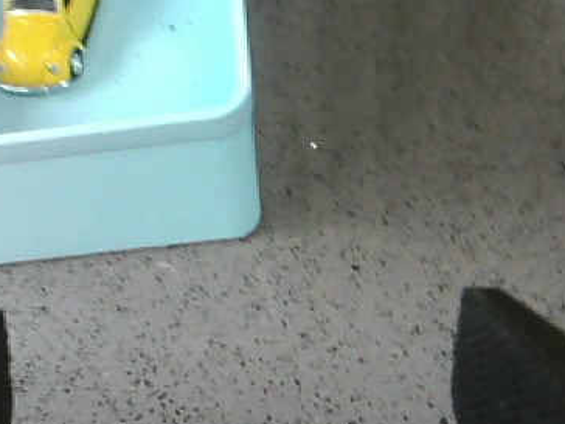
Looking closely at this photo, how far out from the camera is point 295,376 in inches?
12.76

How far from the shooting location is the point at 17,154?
0.920 ft

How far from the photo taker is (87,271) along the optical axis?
1.184 ft

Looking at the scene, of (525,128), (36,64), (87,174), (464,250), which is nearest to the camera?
(87,174)

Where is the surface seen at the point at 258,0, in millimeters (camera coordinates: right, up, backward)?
(-14, 125, -444)

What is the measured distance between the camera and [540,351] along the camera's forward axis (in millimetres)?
92

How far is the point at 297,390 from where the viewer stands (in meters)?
0.32

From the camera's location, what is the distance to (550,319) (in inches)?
12.86

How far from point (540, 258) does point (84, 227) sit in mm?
200

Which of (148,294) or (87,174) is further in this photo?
(148,294)

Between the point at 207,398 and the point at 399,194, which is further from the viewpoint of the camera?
the point at 399,194

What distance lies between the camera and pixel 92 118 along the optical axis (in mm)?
409

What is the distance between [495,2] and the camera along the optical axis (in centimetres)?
42.2

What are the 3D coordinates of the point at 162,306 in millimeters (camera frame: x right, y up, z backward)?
(-55, -43, -347)

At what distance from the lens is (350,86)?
40.3 centimetres

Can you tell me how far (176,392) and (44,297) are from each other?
0.08 meters

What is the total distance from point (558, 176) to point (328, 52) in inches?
5.39

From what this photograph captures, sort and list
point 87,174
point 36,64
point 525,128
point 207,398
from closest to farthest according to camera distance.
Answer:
1. point 87,174
2. point 207,398
3. point 525,128
4. point 36,64

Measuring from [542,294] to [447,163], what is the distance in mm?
76

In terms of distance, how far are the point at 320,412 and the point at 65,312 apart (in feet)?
0.41

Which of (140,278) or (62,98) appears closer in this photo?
(140,278)

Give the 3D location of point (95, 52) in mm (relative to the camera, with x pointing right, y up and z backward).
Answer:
(-109, 93, -435)

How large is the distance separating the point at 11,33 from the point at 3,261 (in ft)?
0.43
